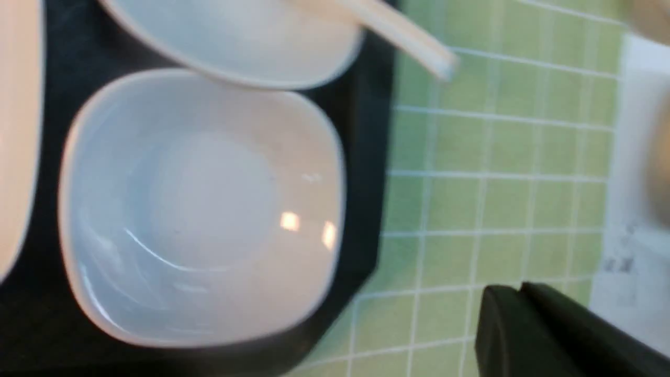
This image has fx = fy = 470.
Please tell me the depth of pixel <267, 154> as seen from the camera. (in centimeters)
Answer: 25.6 centimeters
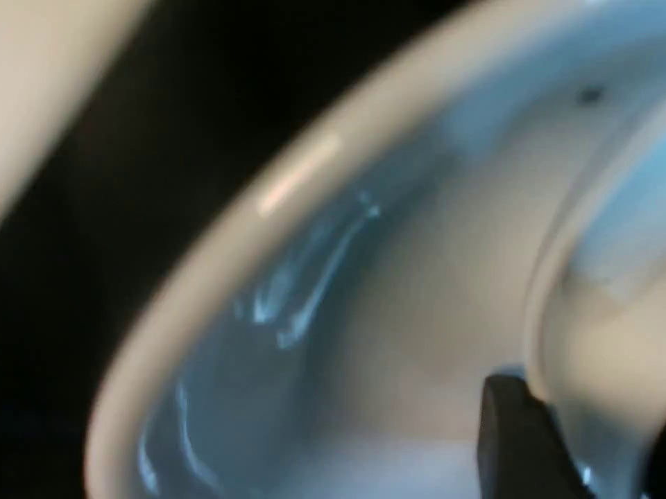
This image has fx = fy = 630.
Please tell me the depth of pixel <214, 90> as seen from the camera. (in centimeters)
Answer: 7.3 centimeters
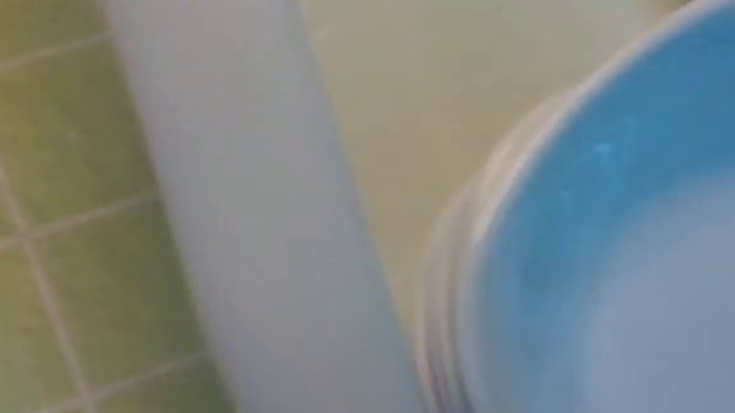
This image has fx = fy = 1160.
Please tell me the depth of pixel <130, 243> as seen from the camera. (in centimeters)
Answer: 32.7 centimeters
